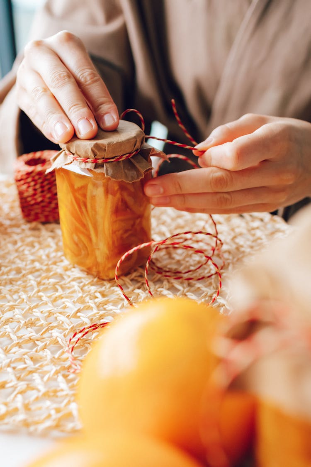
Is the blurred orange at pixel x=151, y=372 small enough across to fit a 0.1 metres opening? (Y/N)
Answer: Y
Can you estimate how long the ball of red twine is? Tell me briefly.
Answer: The longest visible dimension of the ball of red twine is 0.064 metres.
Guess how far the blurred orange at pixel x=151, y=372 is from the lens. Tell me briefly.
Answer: The blurred orange at pixel x=151, y=372 appears at a camera distance of 0.333 metres.
